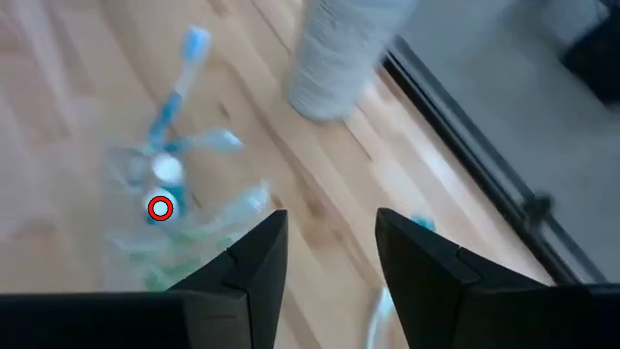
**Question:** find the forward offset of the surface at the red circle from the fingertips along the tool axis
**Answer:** 5.2 inches

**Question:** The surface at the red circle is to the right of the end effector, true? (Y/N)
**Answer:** N

